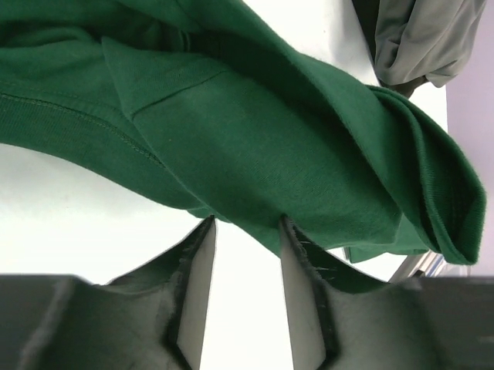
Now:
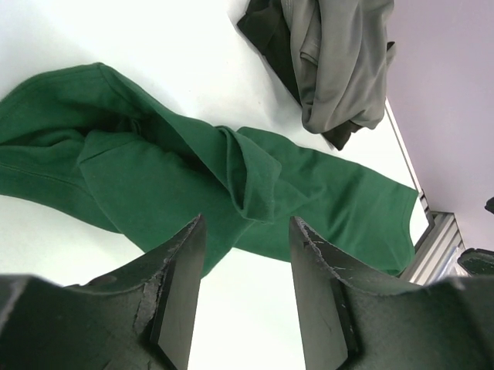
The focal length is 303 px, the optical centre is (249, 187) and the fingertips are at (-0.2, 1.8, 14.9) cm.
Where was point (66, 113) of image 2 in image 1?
[65, 2]
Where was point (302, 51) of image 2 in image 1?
out of view
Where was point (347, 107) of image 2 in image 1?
[438, 55]
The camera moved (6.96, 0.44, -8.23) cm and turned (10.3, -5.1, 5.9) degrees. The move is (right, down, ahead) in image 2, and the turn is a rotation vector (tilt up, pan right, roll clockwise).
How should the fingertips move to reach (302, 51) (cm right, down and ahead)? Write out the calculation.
Same point in image 1: out of view, so can't triangulate
Depth: about 33.5 cm
Right of the camera: about 6.0 cm
Down from the camera: about -15.2 cm
From the fingertips = (right, down, depth) - fingertips = (6.0, -15.2, 33.5) - (-0.2, 1.8, 14.9) = (6.2, -17.0, 18.6) cm
If I closed now, would that point be between the fingertips? no
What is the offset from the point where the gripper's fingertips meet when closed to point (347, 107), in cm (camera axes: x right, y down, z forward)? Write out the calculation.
Same point in image 1: (438, 55)
Lens distortion: small
With the camera's turn undone = (438, 55) rotated by (-10.3, 5.1, -5.9) degrees = (451, 91)
Disparity in x = 451 - 347 = 104 px
Pixels from centre = 451 - 249 = 202 px
Depth = (focal length * move right - pixels from centre * move ahead) / disparity = (303 * 6.96 - 202 * (-8.23)) / 104 = (2108.88 - (-1662.46)) / 104 = 3771.34 / 104 = 36.3 cm
Right of the camera = (x - centre x) * depth / focal length = (347 - 249) * 36.3 / 303 = 11.7 cm
Down from the camera = (y - centre y) * depth / focal length = (107 - 187) * 36.3 / 303 = -9.6 cm
From the fingertips = (right, down, depth) - fingertips = (11.7, -9.6, 36.3) - (-0.2, 1.8, 14.9) = (11.9, -11.4, 21.4) cm
If I closed now, would that point be between the fingertips? no
